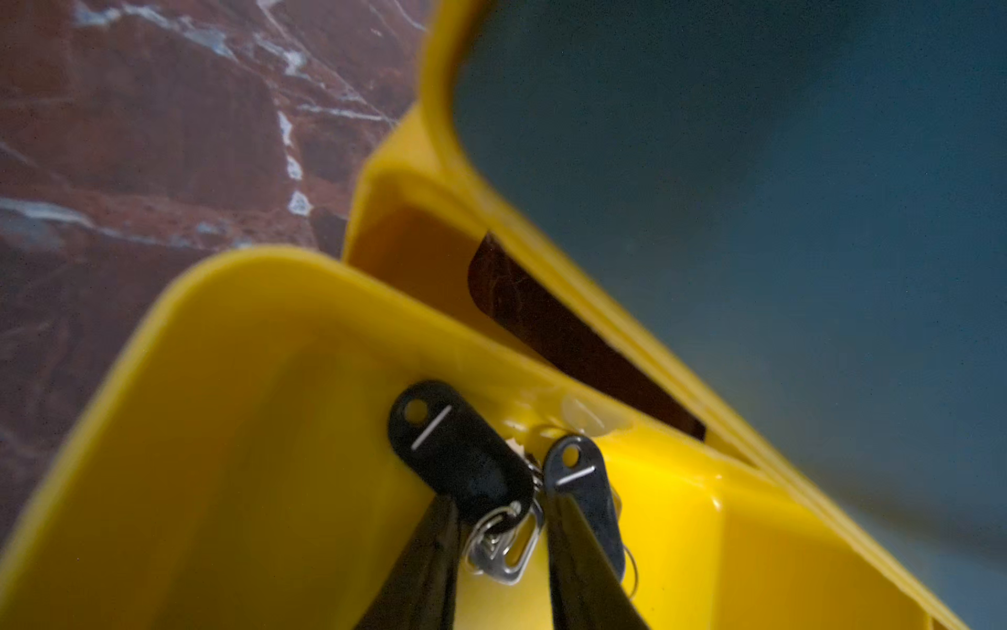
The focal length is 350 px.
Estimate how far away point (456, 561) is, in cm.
9.0
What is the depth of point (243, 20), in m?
0.096
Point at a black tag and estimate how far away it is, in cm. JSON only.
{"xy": [449, 447], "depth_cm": 10.1}
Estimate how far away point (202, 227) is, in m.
0.085
